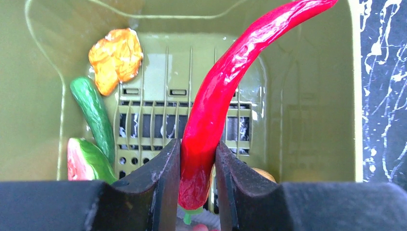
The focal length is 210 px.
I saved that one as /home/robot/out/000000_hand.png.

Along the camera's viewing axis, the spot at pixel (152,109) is 273 millimetres out.
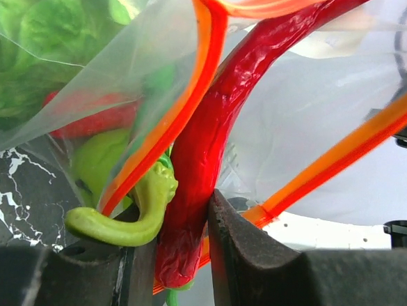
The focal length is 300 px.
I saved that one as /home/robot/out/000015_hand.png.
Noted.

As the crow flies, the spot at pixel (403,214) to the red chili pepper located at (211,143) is 770 millimetres.
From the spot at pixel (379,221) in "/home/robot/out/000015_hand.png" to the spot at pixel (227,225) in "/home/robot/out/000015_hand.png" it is 785 millimetres.
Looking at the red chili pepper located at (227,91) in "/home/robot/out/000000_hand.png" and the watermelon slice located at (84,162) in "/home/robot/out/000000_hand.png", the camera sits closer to the red chili pepper.
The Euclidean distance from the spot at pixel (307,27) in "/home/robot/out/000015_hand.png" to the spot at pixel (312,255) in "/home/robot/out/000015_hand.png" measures 93 millimetres.
